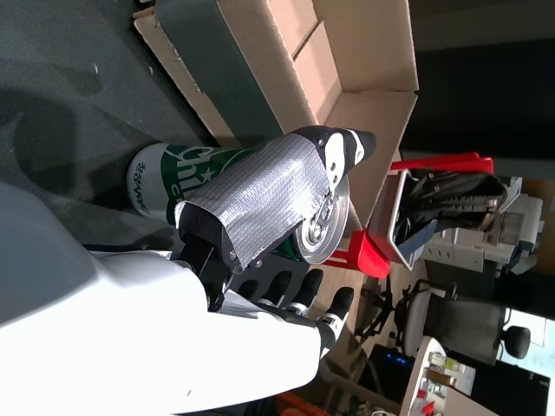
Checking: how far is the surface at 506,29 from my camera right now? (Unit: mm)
approx. 1880 mm
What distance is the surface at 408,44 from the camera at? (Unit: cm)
approx. 33.4 cm
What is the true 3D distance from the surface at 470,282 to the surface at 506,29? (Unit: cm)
approx. 366.5 cm
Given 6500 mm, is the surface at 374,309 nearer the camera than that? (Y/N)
Y
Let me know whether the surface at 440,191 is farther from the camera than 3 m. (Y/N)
N
